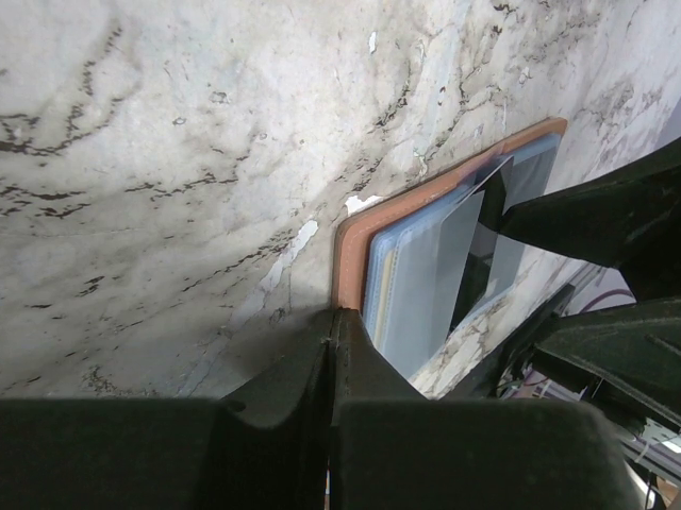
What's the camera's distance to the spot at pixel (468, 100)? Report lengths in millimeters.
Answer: 155 mm.
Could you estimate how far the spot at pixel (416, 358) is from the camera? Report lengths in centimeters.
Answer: 20.6 cm.
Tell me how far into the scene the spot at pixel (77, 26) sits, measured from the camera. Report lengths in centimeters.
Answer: 6.4 cm.
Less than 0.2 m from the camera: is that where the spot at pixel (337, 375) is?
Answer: Yes.
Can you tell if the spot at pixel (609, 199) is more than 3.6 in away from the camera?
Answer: Yes.
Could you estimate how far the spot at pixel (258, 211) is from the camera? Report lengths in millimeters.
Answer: 106 mm.
